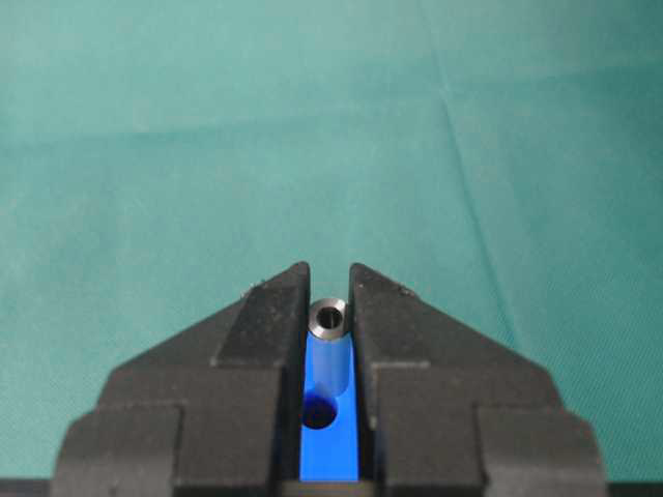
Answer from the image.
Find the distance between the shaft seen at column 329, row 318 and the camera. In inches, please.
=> 6.0
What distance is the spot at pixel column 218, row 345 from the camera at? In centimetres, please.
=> 10.3
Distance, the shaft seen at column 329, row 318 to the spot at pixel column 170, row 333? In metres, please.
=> 0.144
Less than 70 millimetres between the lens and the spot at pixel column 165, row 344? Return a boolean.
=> false
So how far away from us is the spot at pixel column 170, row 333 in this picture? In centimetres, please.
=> 28.0
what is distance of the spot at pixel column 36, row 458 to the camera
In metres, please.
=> 0.256
